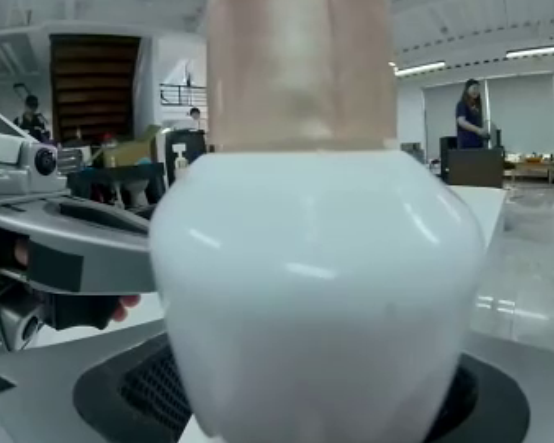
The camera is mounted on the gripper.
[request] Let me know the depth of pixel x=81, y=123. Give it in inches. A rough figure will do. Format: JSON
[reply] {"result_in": 135}
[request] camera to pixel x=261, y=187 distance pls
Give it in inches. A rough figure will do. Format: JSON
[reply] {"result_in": 3}
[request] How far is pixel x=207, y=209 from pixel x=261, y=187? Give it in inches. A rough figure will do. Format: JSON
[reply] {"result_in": 1}
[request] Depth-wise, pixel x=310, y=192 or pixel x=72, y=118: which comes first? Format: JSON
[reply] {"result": "pixel x=310, y=192"}
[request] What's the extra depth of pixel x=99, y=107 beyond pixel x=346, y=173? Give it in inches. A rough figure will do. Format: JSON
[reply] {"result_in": 131}
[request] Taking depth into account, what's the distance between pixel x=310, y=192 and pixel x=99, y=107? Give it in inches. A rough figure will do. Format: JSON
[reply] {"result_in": 191}
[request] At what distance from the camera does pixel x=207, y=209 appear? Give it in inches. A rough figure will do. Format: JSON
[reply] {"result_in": 3}
